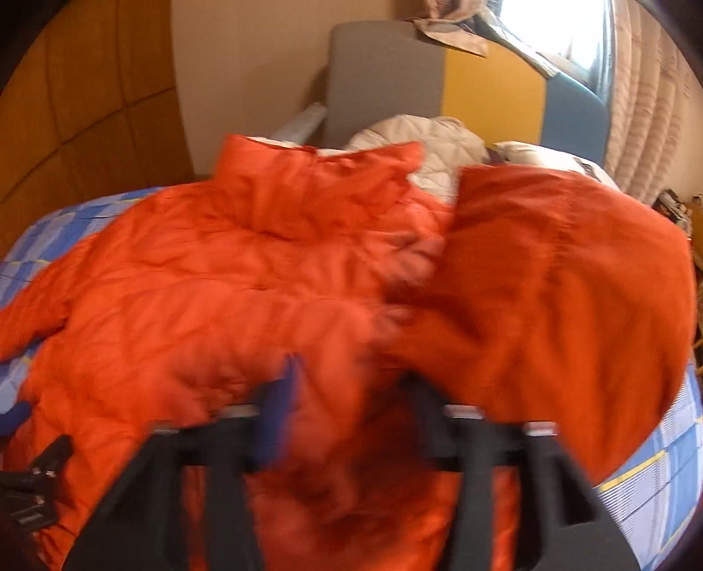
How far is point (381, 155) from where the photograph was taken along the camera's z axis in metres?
0.246

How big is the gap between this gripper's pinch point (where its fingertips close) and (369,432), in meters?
0.038

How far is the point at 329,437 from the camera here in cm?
13.1

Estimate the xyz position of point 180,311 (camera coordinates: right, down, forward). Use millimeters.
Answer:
(-132, 12, 179)

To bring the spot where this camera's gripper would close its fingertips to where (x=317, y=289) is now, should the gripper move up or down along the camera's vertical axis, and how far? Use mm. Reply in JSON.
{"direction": "up", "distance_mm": 41}

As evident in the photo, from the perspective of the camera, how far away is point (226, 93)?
3.281 ft

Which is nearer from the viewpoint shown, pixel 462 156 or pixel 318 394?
pixel 318 394

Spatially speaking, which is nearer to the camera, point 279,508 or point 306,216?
point 279,508

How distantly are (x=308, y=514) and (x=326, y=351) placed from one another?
3.95 inches

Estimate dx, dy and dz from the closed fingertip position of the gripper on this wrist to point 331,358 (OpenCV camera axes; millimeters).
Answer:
(-14, 2, 35)

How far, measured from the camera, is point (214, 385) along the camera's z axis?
0.498 ft

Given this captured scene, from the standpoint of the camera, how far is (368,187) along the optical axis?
239 mm

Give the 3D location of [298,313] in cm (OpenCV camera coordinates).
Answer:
(-3.8, 1.3, 19.2)

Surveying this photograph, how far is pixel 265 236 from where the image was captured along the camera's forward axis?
24.3cm

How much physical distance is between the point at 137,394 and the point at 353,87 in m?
0.945

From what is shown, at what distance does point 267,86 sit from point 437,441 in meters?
1.456

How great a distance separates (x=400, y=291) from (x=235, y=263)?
0.141m

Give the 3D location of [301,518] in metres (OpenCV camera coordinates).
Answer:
(-0.026, 0.113, 0.100)

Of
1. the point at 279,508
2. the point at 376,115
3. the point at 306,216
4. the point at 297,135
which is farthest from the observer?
the point at 376,115

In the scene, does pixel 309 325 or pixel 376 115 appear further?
pixel 376 115

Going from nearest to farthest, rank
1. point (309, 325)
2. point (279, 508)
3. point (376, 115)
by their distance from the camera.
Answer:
point (279, 508)
point (309, 325)
point (376, 115)

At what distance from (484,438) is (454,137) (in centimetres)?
79.0

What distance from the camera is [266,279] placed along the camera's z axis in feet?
0.698

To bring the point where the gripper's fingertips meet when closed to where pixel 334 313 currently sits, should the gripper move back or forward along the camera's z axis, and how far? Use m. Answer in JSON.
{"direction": "forward", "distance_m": 0.060}

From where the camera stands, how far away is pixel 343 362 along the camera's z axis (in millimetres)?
162

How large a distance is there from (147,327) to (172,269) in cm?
6.5

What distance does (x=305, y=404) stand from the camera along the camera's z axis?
0.475 feet
